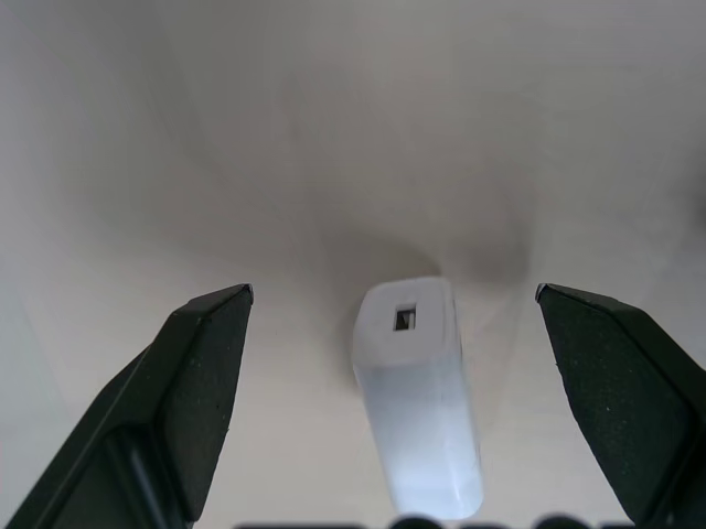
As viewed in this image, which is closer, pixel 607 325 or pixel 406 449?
pixel 607 325

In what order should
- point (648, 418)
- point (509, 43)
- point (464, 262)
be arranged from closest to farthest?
point (648, 418)
point (509, 43)
point (464, 262)

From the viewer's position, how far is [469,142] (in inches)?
4.11

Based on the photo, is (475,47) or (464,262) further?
(464,262)

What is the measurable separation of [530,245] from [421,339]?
41mm

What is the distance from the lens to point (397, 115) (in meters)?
0.104

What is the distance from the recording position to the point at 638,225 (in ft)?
0.351

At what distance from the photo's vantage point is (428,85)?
0.329ft

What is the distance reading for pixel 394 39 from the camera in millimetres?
97

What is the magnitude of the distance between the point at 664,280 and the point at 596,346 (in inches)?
1.92

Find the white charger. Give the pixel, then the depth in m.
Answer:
(413, 398), 0.097 m

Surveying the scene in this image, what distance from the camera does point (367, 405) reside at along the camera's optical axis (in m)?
0.101

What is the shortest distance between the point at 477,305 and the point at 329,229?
0.047m

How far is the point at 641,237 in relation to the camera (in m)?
0.108

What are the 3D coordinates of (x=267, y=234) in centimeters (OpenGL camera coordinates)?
(-2.4, 0.9, -12.3)

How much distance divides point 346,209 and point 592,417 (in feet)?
0.241

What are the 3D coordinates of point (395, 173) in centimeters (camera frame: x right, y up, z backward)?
(1.1, 2.4, -11.1)

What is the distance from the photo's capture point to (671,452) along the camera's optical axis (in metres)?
0.062
